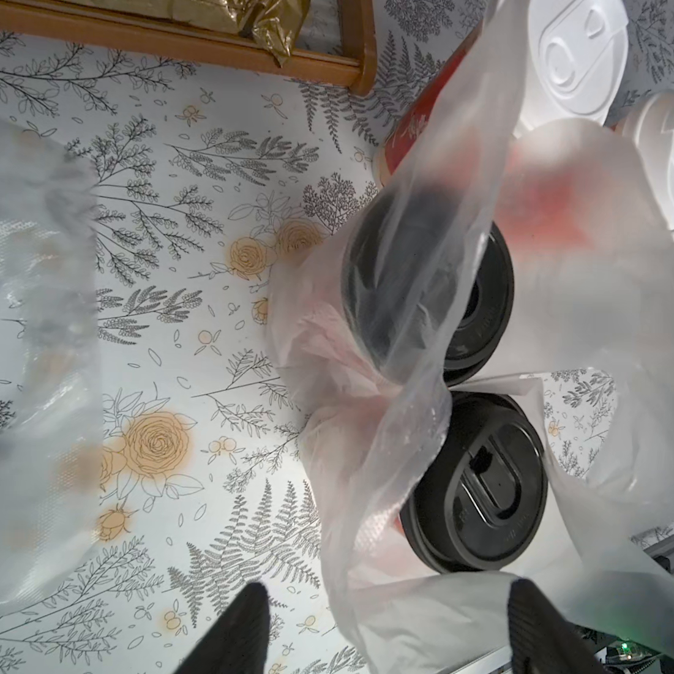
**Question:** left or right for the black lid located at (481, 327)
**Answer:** right

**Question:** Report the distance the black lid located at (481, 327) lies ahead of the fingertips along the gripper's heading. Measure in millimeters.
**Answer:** 113

